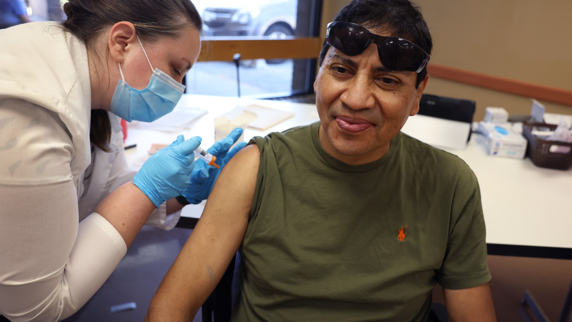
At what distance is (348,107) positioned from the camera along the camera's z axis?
3.32 ft

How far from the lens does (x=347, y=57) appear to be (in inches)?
39.6

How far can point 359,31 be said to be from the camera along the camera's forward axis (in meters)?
0.96

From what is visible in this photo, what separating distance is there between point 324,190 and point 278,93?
4.50m

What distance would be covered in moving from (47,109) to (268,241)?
0.63 m

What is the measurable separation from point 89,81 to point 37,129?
0.27 metres

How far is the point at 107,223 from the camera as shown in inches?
41.9

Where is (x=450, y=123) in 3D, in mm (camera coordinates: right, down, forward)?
(915, -207, 2156)

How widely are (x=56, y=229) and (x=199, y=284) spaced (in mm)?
382

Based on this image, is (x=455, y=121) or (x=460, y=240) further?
(x=455, y=121)

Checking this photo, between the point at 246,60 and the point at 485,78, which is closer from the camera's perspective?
the point at 485,78

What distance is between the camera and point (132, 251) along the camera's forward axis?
245cm

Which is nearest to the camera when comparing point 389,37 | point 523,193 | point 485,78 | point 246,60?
point 389,37

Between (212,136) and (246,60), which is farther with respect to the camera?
(246,60)

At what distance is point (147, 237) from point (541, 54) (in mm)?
3604

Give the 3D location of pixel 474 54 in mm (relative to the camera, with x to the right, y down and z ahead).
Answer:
(1896, -1072, 3893)

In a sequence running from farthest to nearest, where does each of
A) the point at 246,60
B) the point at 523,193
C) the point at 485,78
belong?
the point at 246,60, the point at 485,78, the point at 523,193

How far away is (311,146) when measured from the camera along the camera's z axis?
1.15 meters

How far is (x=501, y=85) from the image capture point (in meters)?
3.75

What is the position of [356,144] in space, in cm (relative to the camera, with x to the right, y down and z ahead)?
(19, -4, 102)

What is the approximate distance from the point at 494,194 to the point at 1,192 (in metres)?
1.73

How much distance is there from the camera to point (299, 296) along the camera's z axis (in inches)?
40.8

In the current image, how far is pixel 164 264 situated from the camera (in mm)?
2338
